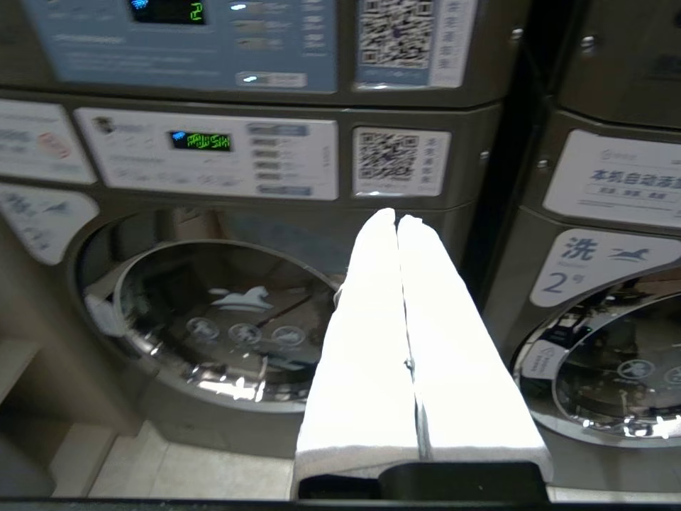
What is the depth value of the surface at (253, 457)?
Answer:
117.3 cm
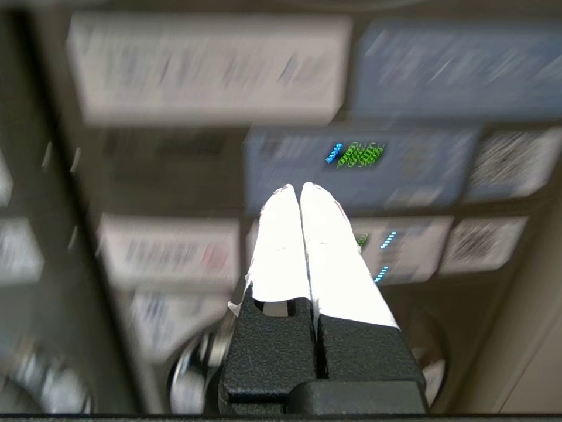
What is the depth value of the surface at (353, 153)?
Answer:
46.2 cm
